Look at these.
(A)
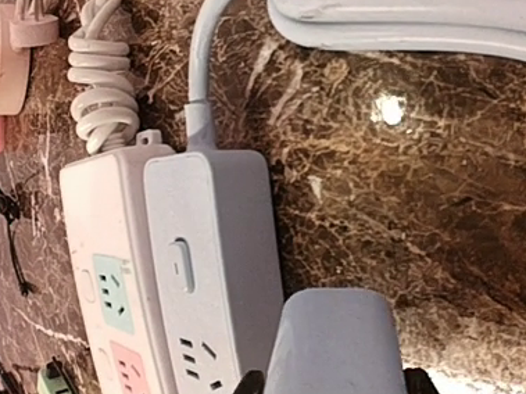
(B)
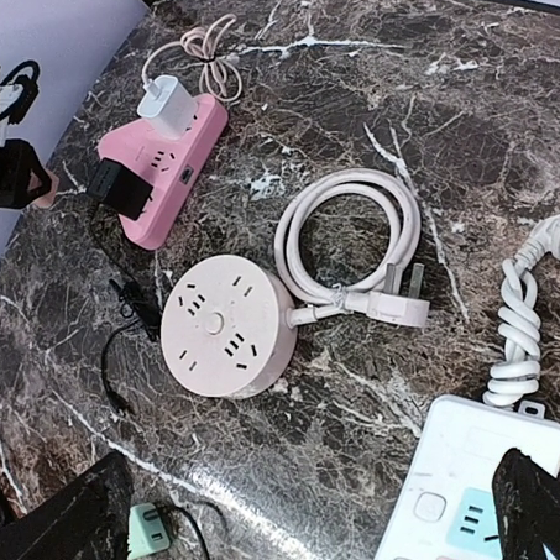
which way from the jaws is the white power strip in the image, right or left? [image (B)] right
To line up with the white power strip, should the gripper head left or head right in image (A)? left
